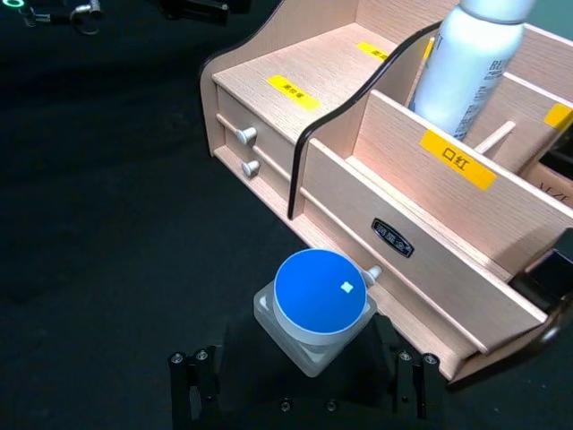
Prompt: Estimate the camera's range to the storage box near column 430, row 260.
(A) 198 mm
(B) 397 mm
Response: (A) 198 mm

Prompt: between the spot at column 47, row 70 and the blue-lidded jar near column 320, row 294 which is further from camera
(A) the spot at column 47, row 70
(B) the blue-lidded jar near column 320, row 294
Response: (A) the spot at column 47, row 70

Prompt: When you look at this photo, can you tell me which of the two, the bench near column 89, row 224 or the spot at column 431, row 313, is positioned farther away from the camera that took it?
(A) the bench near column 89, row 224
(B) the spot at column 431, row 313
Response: (A) the bench near column 89, row 224

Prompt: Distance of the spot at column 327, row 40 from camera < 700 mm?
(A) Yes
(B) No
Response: (A) Yes

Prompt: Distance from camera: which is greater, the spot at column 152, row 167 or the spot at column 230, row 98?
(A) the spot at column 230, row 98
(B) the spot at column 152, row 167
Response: (B) the spot at column 152, row 167

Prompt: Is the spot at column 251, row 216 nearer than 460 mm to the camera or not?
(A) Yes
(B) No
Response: (A) Yes

